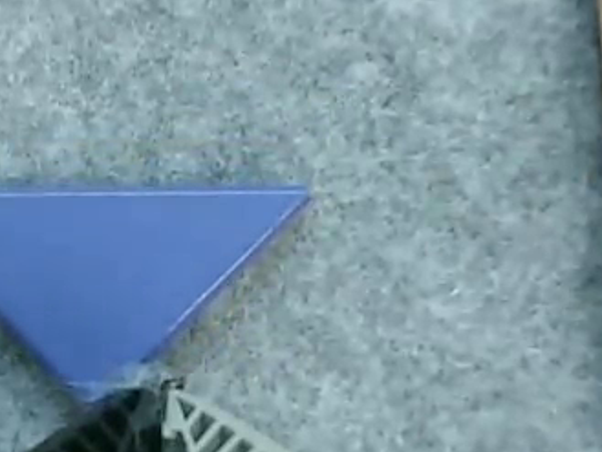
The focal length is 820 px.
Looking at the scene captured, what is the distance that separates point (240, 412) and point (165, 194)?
0.035m

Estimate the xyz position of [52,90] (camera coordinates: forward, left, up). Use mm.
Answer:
(127, 39, 21)

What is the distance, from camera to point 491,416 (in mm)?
127

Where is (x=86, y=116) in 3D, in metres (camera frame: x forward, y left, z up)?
(0.127, 0.033, 0.017)

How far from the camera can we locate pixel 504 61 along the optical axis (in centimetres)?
13.3

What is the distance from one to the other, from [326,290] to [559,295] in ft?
0.113

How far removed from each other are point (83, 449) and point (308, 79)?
6.5 cm

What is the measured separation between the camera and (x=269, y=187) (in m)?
0.124

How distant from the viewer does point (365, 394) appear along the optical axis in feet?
0.413

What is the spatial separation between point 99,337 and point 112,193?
2.1 centimetres

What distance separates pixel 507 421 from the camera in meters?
0.127

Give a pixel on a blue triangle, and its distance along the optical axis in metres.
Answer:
(99, 268), 0.119 metres

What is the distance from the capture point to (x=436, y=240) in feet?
0.424

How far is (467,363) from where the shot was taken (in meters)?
0.128

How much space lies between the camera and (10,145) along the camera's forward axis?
12.5cm
